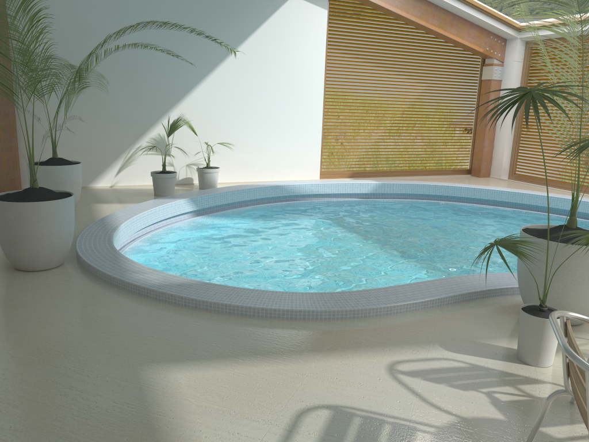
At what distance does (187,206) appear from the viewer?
25.1ft

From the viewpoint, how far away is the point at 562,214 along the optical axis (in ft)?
29.9

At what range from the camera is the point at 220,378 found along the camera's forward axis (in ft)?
9.41

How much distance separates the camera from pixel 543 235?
12.3 feet

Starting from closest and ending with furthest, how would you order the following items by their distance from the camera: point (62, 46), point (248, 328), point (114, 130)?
point (248, 328)
point (62, 46)
point (114, 130)

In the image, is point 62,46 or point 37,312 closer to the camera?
point 37,312

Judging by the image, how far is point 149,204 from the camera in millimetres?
7133

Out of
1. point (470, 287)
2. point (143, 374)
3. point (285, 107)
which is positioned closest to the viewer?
point (143, 374)

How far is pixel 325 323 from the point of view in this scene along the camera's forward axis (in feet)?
12.0

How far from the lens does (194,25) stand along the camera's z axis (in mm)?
8776

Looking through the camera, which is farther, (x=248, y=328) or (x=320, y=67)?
(x=320, y=67)

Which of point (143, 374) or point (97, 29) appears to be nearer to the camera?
point (143, 374)

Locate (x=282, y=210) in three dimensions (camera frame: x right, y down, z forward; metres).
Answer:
(-0.20, -0.18, 8.68)

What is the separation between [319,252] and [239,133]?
13.2 feet

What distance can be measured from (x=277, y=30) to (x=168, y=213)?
4.30 metres

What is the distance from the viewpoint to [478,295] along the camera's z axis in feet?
13.8

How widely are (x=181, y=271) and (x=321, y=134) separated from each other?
561 centimetres

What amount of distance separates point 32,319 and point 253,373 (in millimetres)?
1706

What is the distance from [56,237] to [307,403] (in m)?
2.89

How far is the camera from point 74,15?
802cm

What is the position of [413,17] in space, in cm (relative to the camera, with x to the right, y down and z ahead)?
(236, -404, 1014)

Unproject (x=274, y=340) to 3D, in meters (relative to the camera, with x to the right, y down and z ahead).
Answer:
(-0.13, 0.79, 3.36)

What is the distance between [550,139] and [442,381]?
378 inches
